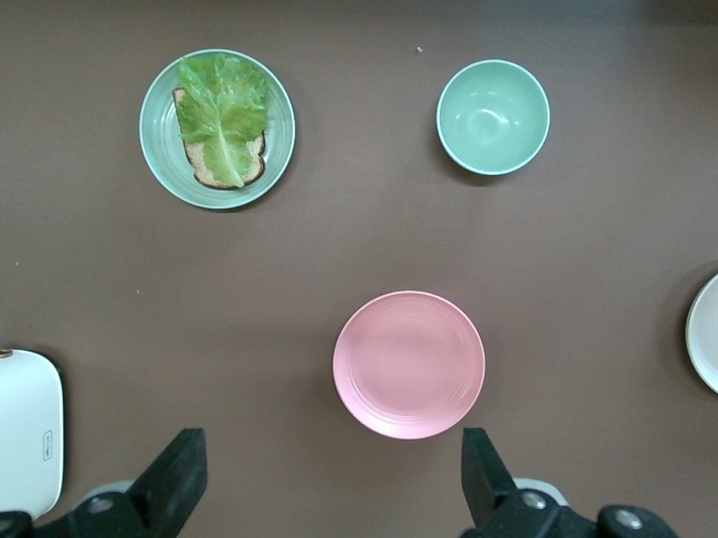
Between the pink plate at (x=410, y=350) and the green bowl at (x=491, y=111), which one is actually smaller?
the green bowl

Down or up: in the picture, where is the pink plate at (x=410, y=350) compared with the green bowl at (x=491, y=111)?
down

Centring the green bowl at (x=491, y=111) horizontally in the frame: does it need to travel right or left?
left

